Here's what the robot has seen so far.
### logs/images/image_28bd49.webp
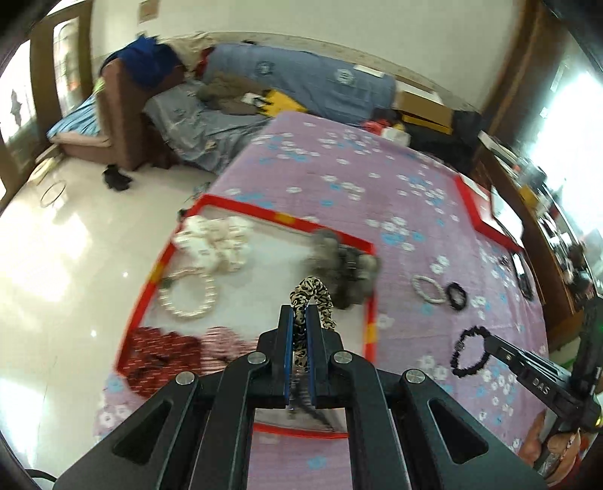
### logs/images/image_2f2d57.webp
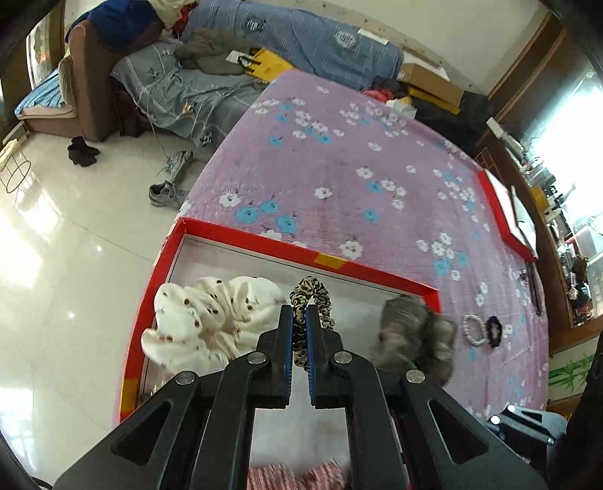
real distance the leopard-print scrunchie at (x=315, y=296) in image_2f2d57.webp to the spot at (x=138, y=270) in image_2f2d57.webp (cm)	101.2
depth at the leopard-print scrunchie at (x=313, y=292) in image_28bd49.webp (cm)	14.2
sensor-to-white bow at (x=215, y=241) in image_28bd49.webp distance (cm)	26.6
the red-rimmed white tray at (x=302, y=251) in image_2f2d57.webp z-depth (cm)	18.7
